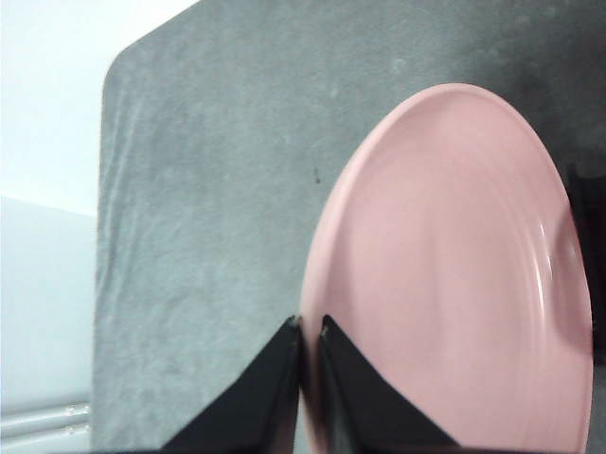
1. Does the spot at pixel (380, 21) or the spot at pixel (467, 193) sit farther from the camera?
spot at pixel (380, 21)
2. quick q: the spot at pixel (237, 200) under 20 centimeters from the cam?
Nope.
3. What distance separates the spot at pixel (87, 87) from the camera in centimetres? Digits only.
73.1
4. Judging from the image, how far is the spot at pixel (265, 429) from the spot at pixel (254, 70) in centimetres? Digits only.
47.5
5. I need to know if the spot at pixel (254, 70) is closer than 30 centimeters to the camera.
Nope.
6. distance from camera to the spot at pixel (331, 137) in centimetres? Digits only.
41.6
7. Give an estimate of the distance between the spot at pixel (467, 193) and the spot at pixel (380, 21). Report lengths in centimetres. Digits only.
26.6
